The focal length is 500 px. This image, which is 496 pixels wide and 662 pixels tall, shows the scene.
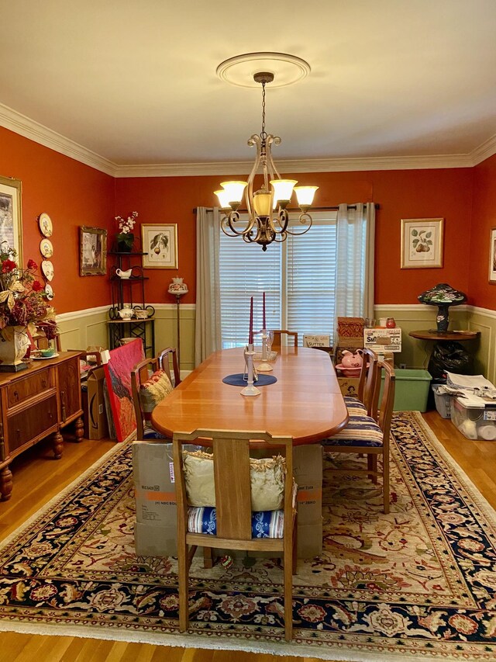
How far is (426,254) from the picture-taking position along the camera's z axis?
5891mm

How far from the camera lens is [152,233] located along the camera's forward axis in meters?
6.28

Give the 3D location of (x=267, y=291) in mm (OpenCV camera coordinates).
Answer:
(245, -489, 6234)

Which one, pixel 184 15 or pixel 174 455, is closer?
pixel 174 455

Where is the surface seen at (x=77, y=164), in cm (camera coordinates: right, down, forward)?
(-177, -172, 522)

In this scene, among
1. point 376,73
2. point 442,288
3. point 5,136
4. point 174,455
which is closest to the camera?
point 174,455

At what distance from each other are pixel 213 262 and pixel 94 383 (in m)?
2.37

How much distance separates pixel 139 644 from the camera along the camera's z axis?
199 centimetres

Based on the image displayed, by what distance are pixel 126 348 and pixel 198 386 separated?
1944 millimetres

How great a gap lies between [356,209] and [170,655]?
197 inches

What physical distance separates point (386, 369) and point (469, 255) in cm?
344

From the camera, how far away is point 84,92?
3.57m

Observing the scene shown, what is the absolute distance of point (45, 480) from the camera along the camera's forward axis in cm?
355

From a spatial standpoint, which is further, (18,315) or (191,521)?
(18,315)

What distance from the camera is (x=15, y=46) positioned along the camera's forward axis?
281cm

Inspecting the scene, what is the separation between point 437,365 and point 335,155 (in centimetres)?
256

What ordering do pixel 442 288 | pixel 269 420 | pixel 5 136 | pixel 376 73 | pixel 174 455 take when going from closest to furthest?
pixel 174 455
pixel 269 420
pixel 376 73
pixel 5 136
pixel 442 288

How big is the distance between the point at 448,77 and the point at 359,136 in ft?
5.05

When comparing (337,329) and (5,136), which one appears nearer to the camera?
(5,136)

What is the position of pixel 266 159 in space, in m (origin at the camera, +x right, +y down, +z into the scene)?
(0.13, -1.19, 3.50)

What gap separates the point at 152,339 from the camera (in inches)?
251

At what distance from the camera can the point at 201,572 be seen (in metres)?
2.47

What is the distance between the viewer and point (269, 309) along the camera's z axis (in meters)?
6.26
